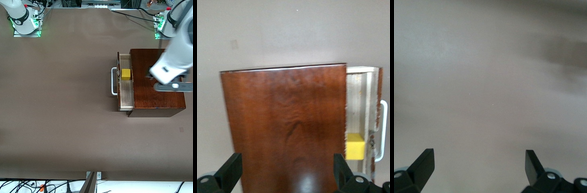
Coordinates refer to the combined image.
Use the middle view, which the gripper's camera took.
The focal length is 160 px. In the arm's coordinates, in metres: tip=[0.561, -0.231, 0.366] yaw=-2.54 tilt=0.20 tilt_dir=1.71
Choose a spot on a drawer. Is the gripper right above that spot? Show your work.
Drawer: at (366, 100)
Going straight down, the gripper lands at: (299, 107)
Error right in the image ≈ 0.150 m
Error up in the image ≈ 0.000 m
Image right, in the arm's axes = (cos(yaw), sin(yaw)) = (cos(-2.54), sin(-2.54)) = (-0.824, -0.566)
Image up, in the arm's axes = (-sin(yaw), cos(yaw)) = (0.566, -0.824)
Move = error right × image right + error up × image up = 0.150 × (-0.824, -0.566) + 0.000 × (0.566, -0.824) = (-0.124, -0.085) m
Goal = tip + move = (0.561, -0.231) + (-0.124, -0.085) = (0.437, -0.316) m
Length of the move = √((-0.124)² + (-0.085)²) = 0.150 m
Lined up (within 0.02 m)? 0.150 ≥ 0.02, so no
